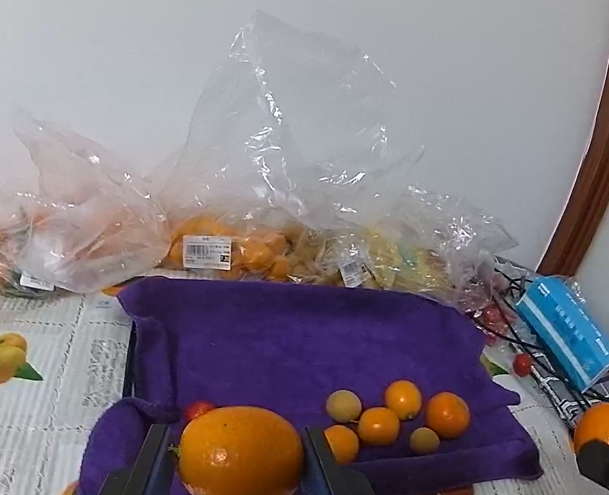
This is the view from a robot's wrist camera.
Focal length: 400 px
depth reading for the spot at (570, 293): 472mm
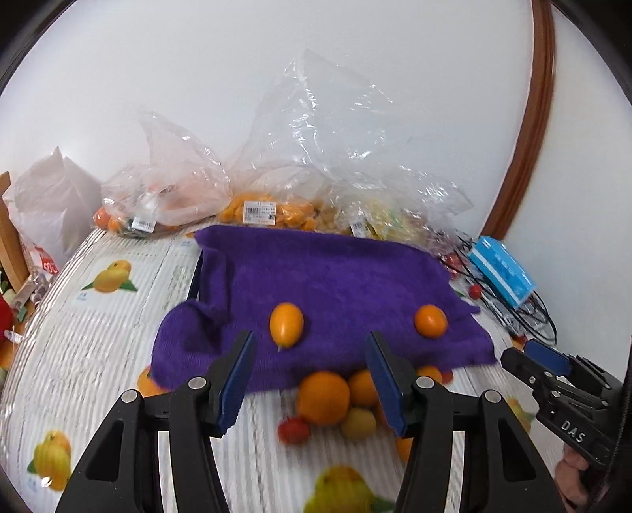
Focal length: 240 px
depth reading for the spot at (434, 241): 353mm
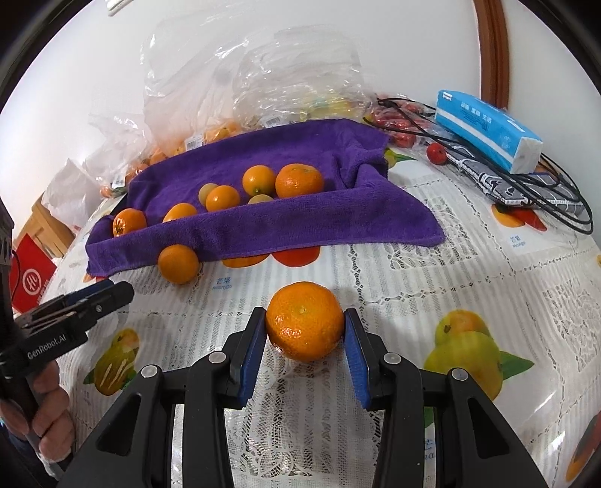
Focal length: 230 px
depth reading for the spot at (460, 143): 231mm
